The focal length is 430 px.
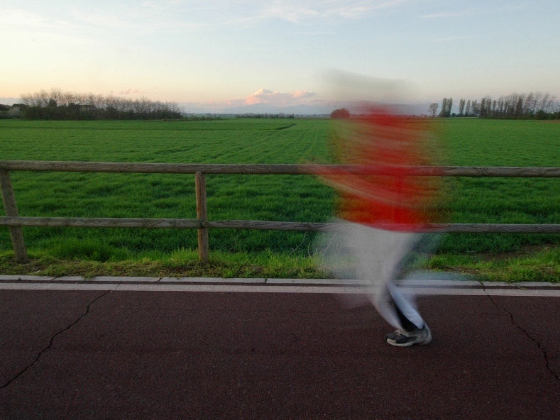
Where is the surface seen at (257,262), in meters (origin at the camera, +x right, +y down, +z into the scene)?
(-0.26, 0.62, 5.12)

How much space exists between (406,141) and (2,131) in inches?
1819

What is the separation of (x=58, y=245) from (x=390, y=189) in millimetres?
4868

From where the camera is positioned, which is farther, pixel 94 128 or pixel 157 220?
pixel 94 128

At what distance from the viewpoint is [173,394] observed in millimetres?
2689

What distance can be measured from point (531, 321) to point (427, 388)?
58.1 inches

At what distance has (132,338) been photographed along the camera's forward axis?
3.38 m

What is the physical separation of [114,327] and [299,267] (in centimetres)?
205

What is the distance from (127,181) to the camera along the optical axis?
13276 mm

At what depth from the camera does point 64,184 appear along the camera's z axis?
1228 cm

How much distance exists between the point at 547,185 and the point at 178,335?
12663 millimetres

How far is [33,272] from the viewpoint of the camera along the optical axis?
4798 millimetres

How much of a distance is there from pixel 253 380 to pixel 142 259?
2.89 metres

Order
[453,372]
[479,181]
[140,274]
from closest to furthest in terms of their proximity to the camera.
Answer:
[453,372] < [140,274] < [479,181]

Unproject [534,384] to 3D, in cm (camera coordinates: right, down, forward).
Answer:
(164, 113, 270)

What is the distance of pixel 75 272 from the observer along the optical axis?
4772mm

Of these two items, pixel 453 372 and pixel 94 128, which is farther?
pixel 94 128

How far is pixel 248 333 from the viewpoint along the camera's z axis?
341cm

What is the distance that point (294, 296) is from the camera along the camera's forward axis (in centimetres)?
408

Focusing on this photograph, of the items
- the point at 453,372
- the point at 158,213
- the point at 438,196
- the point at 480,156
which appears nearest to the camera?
the point at 453,372

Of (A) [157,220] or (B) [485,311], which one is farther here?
(A) [157,220]

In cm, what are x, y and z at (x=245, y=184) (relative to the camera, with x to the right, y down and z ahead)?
(-99, -76, 1263)

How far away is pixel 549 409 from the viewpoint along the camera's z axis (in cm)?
245
